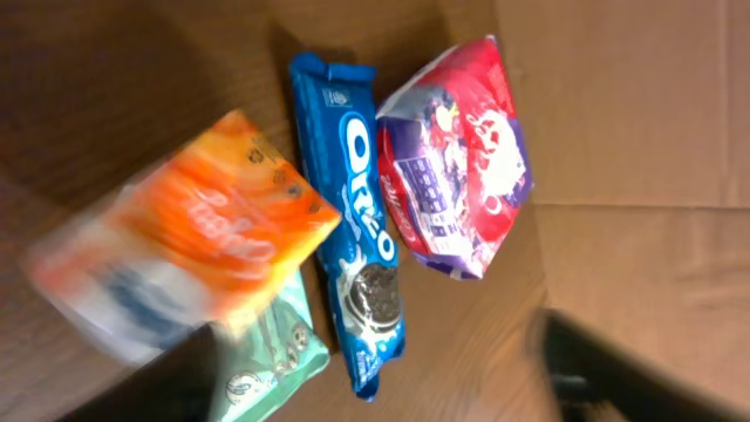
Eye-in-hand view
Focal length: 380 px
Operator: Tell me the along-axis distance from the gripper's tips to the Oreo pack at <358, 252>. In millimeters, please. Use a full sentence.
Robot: The fingertips would come level with the Oreo pack at <358, 252> after a forward move of 103 mm.
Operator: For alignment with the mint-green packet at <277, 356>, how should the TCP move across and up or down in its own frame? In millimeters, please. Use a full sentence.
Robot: Aligning the claw with the mint-green packet at <277, 356> in the gripper frame takes 44 mm left and 64 mm down.
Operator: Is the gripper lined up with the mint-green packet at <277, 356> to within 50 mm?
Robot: No.
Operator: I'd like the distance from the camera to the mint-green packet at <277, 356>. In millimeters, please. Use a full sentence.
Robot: Seen from the camera, the mint-green packet at <277, 356> lies at a depth of 176 mm.
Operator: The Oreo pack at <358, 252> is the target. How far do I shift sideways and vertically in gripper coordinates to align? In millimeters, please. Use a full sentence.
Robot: In the tool frame, pointing the fingers straight at the Oreo pack at <358, 252> calls for a shift of 8 mm left and 34 mm down.
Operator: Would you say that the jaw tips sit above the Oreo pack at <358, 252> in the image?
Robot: No.
